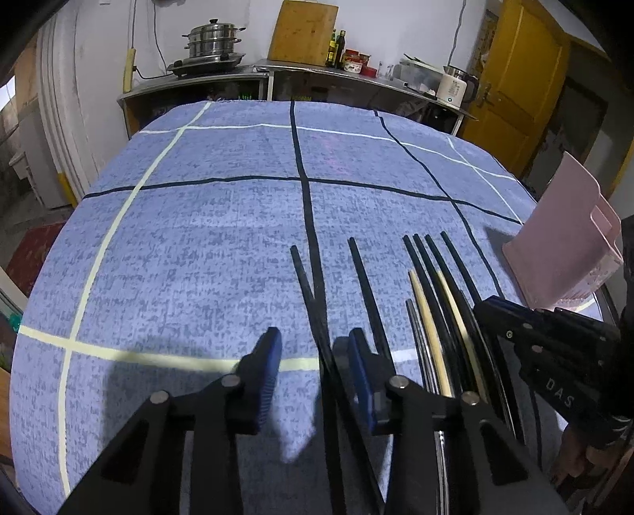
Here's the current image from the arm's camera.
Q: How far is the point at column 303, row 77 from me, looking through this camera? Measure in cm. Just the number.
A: 101.5
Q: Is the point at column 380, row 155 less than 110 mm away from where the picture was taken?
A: no
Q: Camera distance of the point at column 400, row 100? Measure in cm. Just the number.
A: 113.9
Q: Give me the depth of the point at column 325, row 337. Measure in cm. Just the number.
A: 12.9
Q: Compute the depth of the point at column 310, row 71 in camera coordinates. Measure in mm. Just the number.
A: 768
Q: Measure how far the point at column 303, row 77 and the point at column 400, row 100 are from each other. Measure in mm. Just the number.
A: 593
